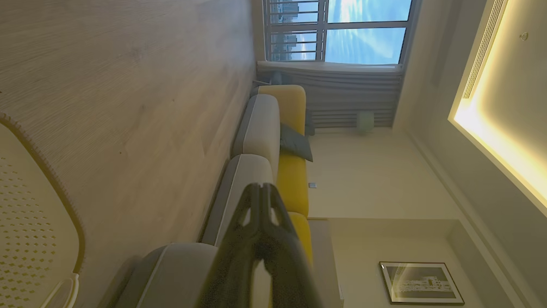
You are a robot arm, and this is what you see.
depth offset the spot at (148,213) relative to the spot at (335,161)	-270 cm
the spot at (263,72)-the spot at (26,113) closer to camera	the spot at (26,113)
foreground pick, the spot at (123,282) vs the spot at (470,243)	the spot at (123,282)
